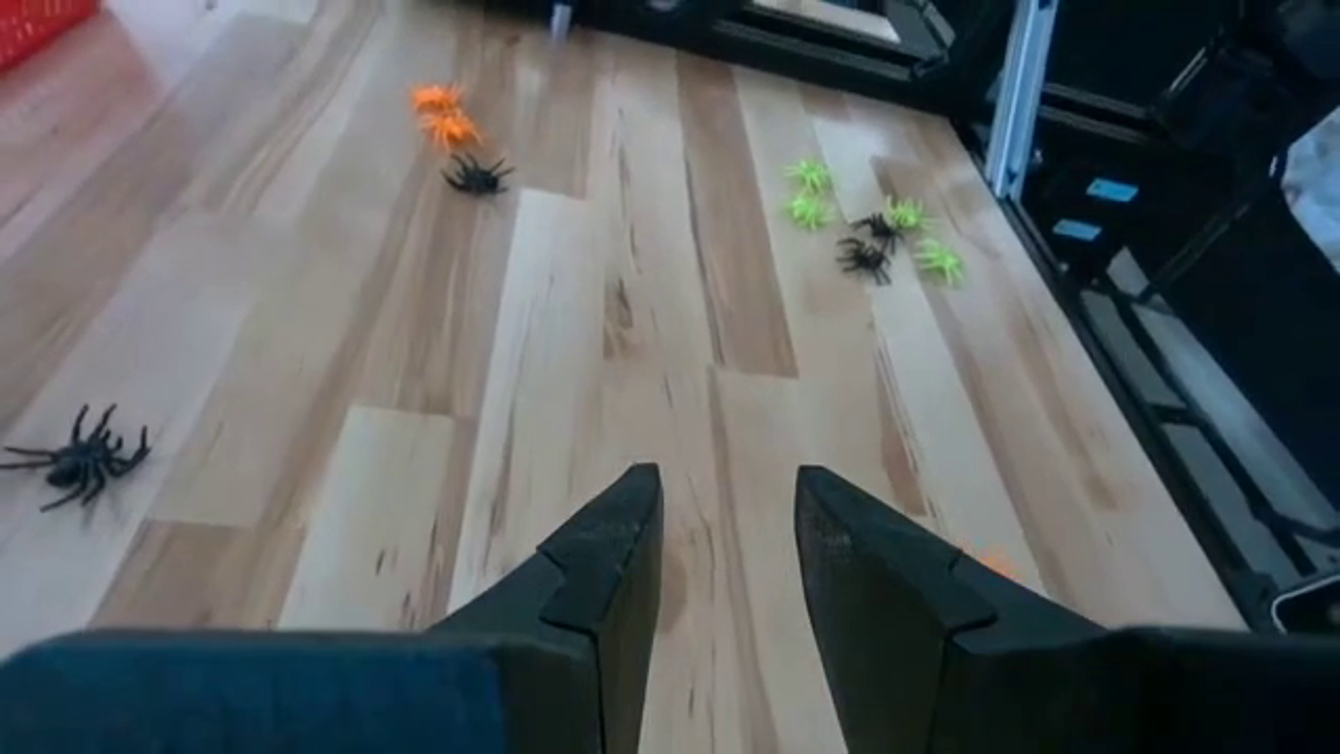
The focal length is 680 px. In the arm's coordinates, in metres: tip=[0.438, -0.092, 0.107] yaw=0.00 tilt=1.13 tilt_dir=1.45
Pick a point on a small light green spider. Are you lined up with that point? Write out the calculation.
Small light green spider: pixel (936, 260)
Where the gripper would land if it went straight down: (608, 727)
Error right in the picture ≈ 0.172 m
Error up in the picture ≈ 0.262 m
Picture right, in the arm's axes = (cos(yaw), sin(yaw)) = (cos(0.00), sin(0.00)) = (1.000, 0.000)
Picture up, in the arm's axes = (-sin(yaw), cos(yaw)) = (0.000, 1.000)
Move = error right * picture right + error up * picture up = 0.172 * (1.000, 0.000) + 0.262 * (0.000, 1.000) = (0.172, 0.262) m
New position = tip + move = (0.438, -0.092) + (0.172, 0.262) = (0.610, 0.170) m
Length of the move = sqrt(0.172^2 + 0.262^2) = 0.313 m
Lined up (within 0.02 m)? 0.313 >= 0.02, so no
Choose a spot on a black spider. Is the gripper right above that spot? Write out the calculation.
Black spider: pixel (86, 461)
Where the gripper would land if it went straight down: (608, 727)
Error right in the picture ≈ -0.162 m
Error up in the picture ≈ 0.057 m
Picture right, in the arm's axes = (cos(yaw), sin(yaw)) = (cos(0.00), sin(0.00)) = (1.000, 0.000)
Picture up, in the arm's axes = (-sin(yaw), cos(yaw)) = (0.000, 1.000)
Move = error right * picture right + error up * picture up = -0.162 * (1.000, 0.000) + 0.057 * (0.000, 1.000) = (-0.162, 0.057) m
New position = tip + move = (0.438, -0.092) + (-0.162, 0.057) = (0.276, -0.035) m
Length of the move = sqrt((-0.162)^2 + 0.057^2) = 0.172 m
Lined up (within 0.02 m)? 0.172 >= 0.02, so no
